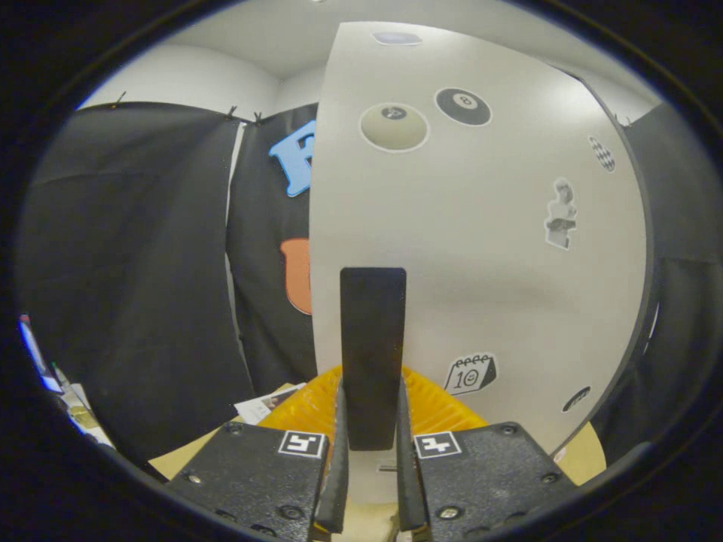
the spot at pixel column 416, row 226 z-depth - 149 millimeters
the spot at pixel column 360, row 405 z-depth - 125 millimeters
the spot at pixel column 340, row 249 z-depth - 151 millimeters
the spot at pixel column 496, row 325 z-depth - 153 millimeters
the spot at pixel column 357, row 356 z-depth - 124 millimeters
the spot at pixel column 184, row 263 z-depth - 741 millimeters
